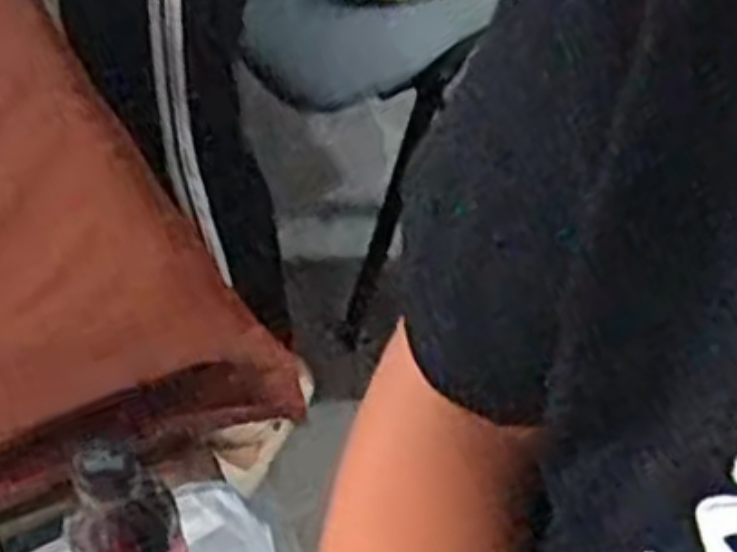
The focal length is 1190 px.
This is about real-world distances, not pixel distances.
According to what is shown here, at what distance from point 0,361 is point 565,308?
536 millimetres

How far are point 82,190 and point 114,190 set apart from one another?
0.023 m

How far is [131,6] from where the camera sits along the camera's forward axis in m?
1.471

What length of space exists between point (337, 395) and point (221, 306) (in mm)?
650

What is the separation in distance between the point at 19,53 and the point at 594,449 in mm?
623

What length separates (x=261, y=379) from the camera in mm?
806

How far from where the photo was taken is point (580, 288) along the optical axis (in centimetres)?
36.4

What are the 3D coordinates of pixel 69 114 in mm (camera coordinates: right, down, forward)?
(-214, -115, 857)

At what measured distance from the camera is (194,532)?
2.648 ft

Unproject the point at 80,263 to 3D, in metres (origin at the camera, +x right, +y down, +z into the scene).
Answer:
(-0.204, -0.009, 0.838)

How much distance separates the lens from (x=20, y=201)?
83.0 cm

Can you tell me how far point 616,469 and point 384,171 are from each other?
4.680ft

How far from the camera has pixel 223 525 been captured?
2.676 ft

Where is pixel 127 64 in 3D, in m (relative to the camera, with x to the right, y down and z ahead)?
(-0.304, -0.266, 1.517)

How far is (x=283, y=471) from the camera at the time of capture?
5.157 feet

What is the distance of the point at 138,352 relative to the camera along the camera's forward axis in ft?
2.824

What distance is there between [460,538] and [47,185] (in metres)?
0.520

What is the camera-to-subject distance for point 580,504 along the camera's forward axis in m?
0.389
